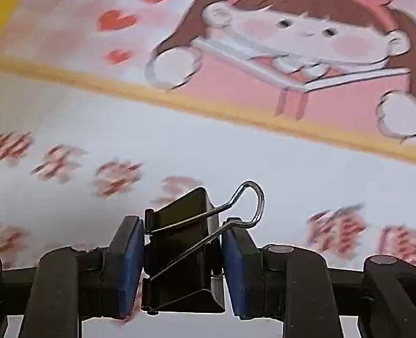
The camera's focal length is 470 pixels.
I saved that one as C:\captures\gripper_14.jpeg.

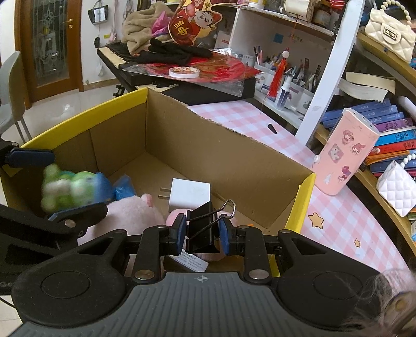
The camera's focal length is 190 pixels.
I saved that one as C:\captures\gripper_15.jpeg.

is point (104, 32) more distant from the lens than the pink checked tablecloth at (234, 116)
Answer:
yes
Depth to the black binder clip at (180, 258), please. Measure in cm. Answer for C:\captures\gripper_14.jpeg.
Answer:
Looks like 13.1cm.
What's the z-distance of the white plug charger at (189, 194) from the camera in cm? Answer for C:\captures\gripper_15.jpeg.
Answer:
The camera is 23.9cm from the white plug charger at (189, 194).
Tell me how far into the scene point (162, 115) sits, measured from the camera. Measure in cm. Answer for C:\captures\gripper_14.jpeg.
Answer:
I'd estimate 29.2cm.
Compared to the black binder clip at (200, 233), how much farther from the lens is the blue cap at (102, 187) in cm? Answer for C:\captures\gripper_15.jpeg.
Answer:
My estimate is 4.5cm.
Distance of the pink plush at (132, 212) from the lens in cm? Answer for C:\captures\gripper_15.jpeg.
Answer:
The camera is 16.6cm from the pink plush at (132, 212).
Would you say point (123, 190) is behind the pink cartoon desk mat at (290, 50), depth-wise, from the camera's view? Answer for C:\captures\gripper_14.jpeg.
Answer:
no
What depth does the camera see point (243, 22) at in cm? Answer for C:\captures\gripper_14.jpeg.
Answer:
Depth: 36.1cm.
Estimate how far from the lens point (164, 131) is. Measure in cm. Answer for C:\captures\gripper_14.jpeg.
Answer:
Depth: 28.4cm.
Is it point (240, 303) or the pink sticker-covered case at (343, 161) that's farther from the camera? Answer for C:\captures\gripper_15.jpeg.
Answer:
The pink sticker-covered case at (343, 161) is the more distant one.
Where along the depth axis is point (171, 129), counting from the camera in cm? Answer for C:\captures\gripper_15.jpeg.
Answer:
Around 25.5cm.
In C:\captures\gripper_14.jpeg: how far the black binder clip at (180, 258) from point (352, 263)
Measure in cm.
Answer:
12.5cm
